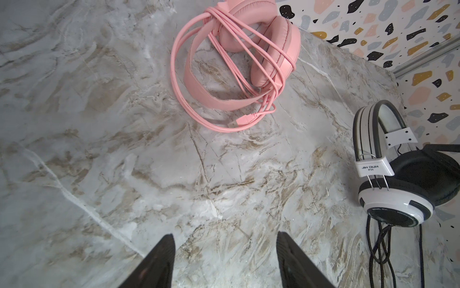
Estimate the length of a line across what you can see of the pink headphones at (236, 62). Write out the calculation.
Real size ≈ 20.0 cm
Opposite edges: (180, 103), (291, 23)
Apparent size = √((291 - 180)² + (103 - 23)²) = 137 px
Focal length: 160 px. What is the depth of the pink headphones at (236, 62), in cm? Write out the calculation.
Depth = focal length · real size / apparent size = 160 · 20.0 / 137 = 23.4 cm
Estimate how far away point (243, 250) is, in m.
0.242
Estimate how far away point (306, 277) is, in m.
0.060
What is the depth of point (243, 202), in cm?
25.9
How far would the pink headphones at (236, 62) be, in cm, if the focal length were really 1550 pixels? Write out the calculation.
Depth = focal length · real size / apparent size = 1550 · 20.0 / 137 = 226.3 cm
